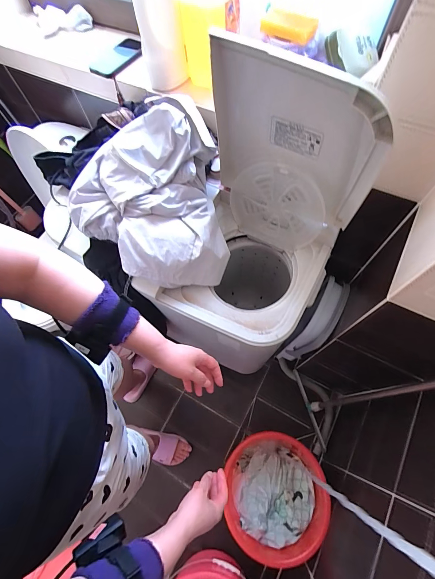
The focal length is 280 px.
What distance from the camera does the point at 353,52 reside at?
57.4 cm

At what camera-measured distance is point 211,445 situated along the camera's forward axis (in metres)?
1.216

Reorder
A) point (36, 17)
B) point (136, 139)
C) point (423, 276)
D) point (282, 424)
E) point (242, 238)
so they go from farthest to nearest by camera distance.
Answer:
point (282, 424), point (36, 17), point (242, 238), point (136, 139), point (423, 276)

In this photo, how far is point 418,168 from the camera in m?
0.558

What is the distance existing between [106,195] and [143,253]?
152 millimetres

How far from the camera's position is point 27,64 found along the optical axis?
876 mm

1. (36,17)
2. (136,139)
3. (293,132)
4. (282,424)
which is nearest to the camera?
(293,132)

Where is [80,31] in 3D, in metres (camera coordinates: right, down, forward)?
(-0.434, -0.820, 0.901)

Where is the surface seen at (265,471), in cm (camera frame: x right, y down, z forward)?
(17.1, 65.2, 101.2)

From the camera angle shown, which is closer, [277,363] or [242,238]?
[242,238]

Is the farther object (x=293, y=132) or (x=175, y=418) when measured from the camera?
(x=175, y=418)

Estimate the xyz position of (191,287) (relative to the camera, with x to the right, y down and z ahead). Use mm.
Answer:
(-65, -4, 699)

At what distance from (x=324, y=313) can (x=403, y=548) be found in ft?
2.248

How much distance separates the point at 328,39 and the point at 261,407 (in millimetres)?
1278

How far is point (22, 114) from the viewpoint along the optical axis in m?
1.128

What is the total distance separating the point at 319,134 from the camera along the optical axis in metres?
0.496

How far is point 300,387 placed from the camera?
51.00 inches

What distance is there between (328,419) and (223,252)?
0.941 m

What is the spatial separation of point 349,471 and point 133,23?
60.02 inches

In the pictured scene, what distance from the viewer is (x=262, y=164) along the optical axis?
598 millimetres

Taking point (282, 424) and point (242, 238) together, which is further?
point (282, 424)

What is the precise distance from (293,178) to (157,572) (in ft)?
2.195

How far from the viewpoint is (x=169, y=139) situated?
22.57 inches
